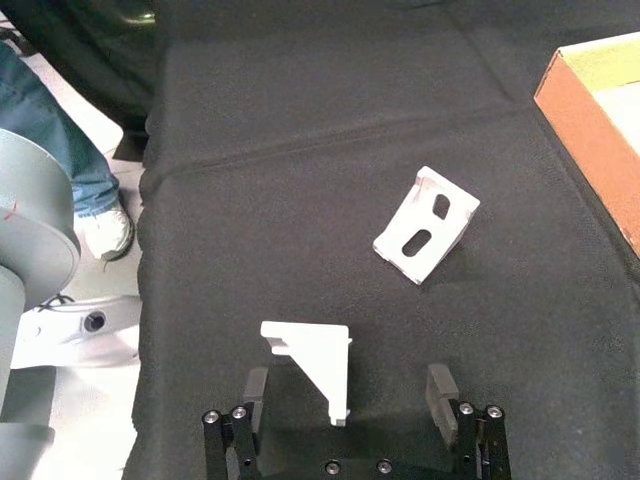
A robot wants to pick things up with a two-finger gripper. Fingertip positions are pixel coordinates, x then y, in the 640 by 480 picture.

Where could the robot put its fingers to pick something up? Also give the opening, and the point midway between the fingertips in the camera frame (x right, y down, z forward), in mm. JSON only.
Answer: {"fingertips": [[284, 392], [370, 342]], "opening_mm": 48, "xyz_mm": [4, 62, 193]}

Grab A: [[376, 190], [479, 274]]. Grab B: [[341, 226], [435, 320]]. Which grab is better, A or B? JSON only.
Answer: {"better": "A", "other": "slips"}

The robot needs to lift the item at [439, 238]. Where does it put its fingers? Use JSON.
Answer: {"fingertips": [[385, 201], [467, 261]]}

